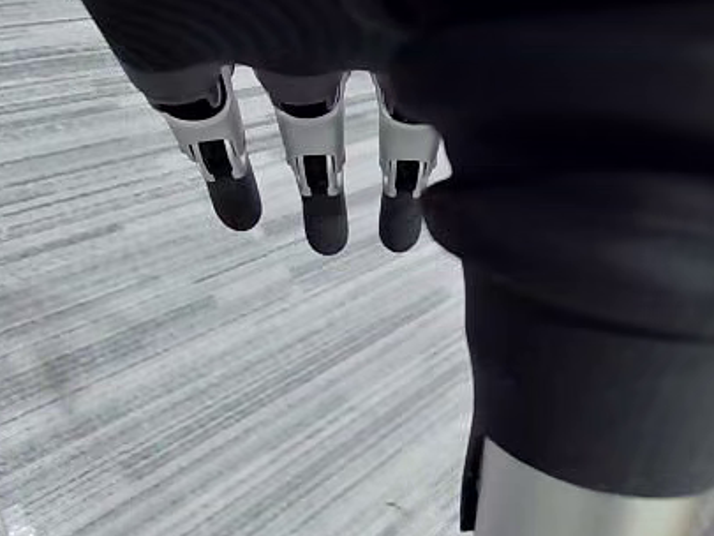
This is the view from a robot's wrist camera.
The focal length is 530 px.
<question>How far does the camera sit from the point at (476, 485)?</question>
<answer>Approximately 8.0 centimeters</answer>
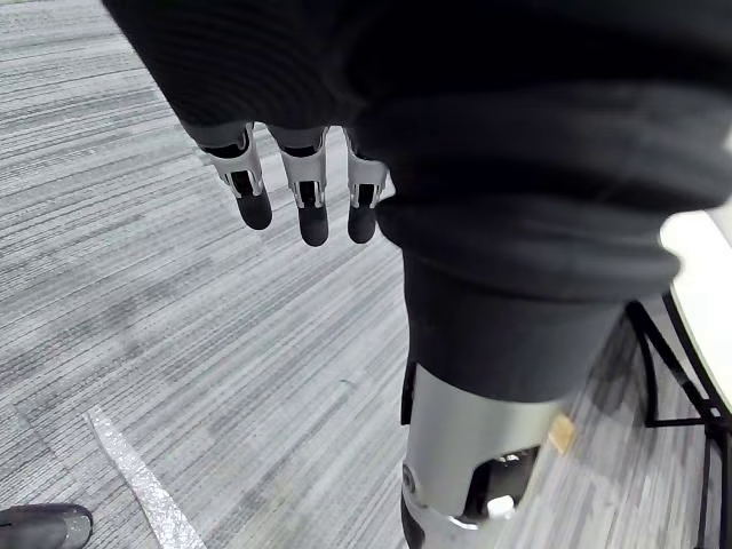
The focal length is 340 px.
<question>How far does the camera sit from the point at (302, 270)?</question>
<answer>Approximately 74.2 centimeters</answer>
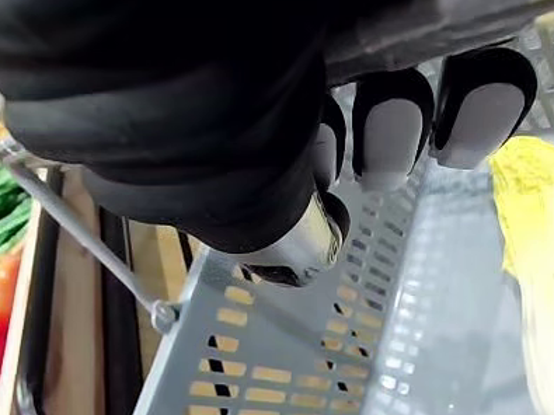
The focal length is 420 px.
<question>How far does the camera sit from the point at (323, 167)?</question>
<answer>Approximately 10.4 centimeters</answer>
